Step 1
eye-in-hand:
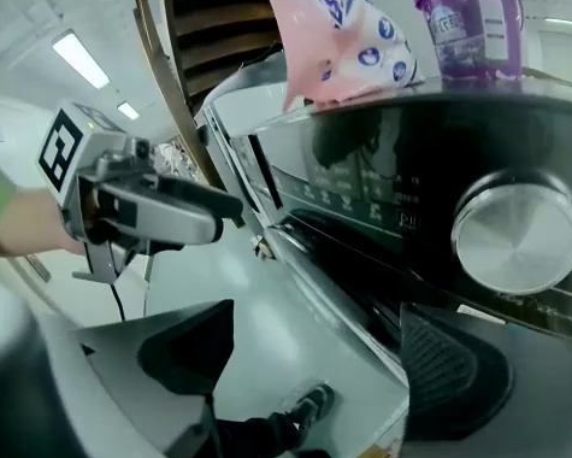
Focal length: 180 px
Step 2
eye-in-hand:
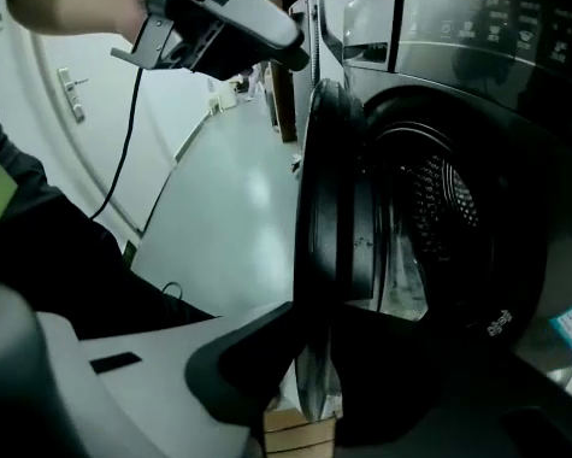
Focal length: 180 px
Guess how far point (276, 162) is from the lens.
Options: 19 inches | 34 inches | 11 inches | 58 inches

58 inches

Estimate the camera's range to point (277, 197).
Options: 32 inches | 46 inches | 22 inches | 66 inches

46 inches

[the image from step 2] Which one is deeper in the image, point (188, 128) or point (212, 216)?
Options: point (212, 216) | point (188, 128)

point (188, 128)

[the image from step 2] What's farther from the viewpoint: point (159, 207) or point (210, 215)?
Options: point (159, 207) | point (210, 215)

point (159, 207)

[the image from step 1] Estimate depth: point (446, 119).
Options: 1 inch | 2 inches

2 inches

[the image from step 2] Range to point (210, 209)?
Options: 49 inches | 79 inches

49 inches

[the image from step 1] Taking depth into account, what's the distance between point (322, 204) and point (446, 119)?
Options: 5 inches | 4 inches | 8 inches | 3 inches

5 inches

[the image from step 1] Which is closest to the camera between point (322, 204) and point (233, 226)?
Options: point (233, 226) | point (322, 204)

point (322, 204)

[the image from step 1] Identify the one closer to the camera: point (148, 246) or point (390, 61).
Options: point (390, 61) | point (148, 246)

point (390, 61)

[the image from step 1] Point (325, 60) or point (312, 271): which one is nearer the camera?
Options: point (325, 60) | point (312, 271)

point (325, 60)

